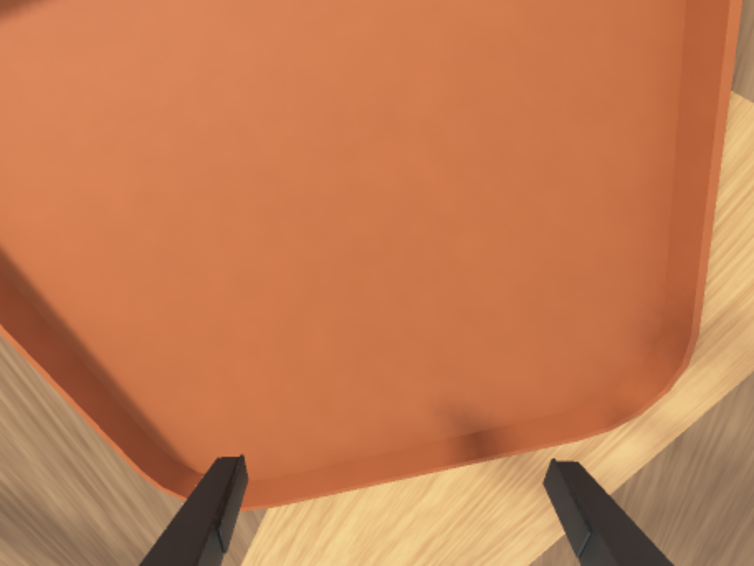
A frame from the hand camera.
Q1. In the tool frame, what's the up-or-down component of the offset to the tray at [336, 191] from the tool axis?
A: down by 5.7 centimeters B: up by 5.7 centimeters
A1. B: up by 5.7 centimeters

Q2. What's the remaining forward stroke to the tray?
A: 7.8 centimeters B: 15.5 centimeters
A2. A: 7.8 centimeters

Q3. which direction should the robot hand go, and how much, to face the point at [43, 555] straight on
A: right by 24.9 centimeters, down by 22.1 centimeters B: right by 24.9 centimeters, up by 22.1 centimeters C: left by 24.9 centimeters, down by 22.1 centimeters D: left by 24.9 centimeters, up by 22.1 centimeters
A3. C: left by 24.9 centimeters, down by 22.1 centimeters

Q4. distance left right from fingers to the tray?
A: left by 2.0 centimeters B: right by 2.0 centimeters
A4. A: left by 2.0 centimeters

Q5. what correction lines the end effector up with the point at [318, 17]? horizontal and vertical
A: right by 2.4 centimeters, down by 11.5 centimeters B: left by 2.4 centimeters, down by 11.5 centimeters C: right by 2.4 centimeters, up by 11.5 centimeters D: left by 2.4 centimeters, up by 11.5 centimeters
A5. D: left by 2.4 centimeters, up by 11.5 centimeters

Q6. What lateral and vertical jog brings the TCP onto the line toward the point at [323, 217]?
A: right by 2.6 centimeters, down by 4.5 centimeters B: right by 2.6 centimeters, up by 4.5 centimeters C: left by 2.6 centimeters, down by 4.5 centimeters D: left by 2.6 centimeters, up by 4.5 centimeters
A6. D: left by 2.6 centimeters, up by 4.5 centimeters

